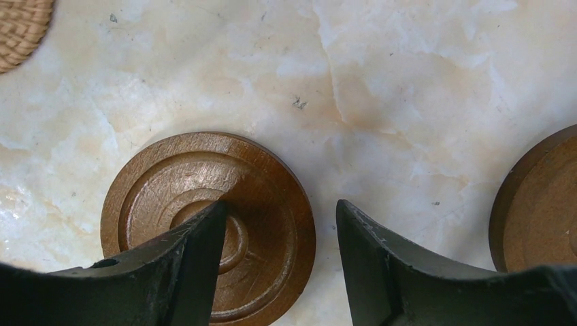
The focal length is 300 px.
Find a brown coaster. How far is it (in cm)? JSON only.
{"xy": [199, 168], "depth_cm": 14.7}
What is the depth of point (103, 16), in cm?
14.3
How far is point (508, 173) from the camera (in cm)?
14.8
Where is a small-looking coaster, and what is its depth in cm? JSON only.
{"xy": [24, 13], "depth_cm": 14.2}
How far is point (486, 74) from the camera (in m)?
0.142
